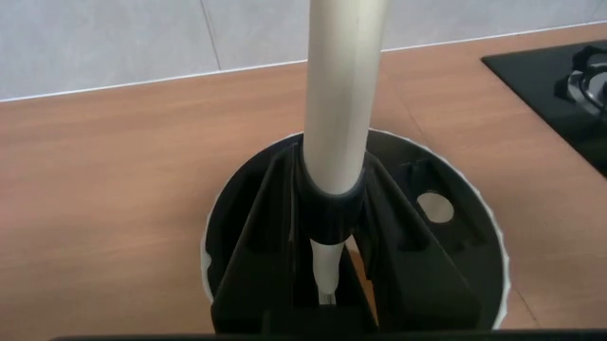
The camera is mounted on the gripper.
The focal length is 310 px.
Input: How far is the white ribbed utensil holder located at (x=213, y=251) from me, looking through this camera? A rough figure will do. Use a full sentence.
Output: The range from the camera to the white ribbed utensil holder located at (x=213, y=251) is 15cm.
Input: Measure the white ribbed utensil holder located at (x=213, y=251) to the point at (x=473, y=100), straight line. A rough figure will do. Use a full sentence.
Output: The direct distance between the white ribbed utensil holder located at (x=213, y=251) and the point at (x=473, y=100) works out to 58cm.
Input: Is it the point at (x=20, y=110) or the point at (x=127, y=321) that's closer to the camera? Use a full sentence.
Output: Comparing the point at (x=20, y=110) and the point at (x=127, y=321), the smaller distance from the camera belongs to the point at (x=127, y=321).
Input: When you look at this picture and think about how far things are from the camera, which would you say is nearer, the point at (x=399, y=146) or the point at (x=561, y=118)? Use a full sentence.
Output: Of the two, the point at (x=399, y=146) and the point at (x=561, y=118), the one nearest the camera is the point at (x=399, y=146).
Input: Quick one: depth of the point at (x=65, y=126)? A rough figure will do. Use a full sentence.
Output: From the lens, the point at (x=65, y=126) is about 51cm away.
